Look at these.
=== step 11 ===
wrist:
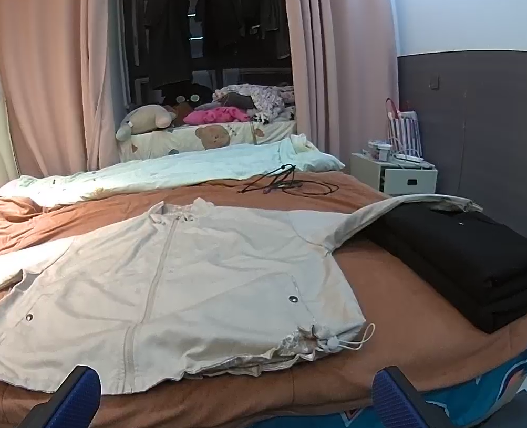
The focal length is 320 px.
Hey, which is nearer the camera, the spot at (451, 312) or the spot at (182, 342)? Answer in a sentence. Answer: Of the spot at (451, 312) and the spot at (182, 342), the camera is closer to the spot at (182, 342).
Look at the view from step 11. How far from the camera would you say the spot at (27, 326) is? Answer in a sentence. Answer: The estimated depth of the spot at (27, 326) from the camera is 10.2 inches.
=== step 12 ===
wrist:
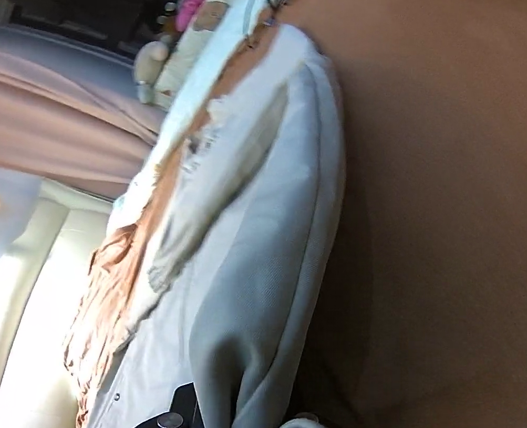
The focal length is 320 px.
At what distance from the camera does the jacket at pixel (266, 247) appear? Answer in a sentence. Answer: Measured from the camera, the jacket at pixel (266, 247) is 3.8 inches away.
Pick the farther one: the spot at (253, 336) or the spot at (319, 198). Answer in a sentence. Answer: Between the spot at (253, 336) and the spot at (319, 198), the more distant from the lens is the spot at (319, 198).
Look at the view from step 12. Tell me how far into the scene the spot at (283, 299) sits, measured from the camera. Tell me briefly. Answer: The spot at (283, 299) is at a depth of 3.5 inches.
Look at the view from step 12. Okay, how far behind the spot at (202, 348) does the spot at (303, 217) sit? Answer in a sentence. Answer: Relative to the spot at (202, 348), the spot at (303, 217) is further back by 1.0 inches.
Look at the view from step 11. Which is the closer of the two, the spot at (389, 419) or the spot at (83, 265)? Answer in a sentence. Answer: Between the spot at (389, 419) and the spot at (83, 265), the one that comes first in depth is the spot at (389, 419).
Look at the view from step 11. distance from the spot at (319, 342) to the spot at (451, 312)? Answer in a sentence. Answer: Taking depth into account, the spot at (319, 342) and the spot at (451, 312) are 6.7 inches apart.
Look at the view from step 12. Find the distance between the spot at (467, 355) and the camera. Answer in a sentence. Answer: The estimated depth of the spot at (467, 355) from the camera is 3.7 inches.
